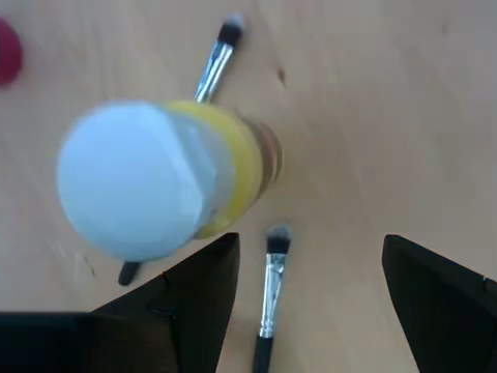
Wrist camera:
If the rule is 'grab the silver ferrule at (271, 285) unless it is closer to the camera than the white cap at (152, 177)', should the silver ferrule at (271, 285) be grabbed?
Yes.
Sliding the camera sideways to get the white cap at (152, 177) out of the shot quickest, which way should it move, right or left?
Right.
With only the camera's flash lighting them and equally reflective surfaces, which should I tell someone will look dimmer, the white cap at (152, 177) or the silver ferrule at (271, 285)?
The silver ferrule.
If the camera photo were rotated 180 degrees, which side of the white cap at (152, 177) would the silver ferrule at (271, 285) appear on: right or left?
Left.
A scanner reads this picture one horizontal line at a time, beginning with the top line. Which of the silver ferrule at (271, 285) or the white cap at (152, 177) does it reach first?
The white cap.
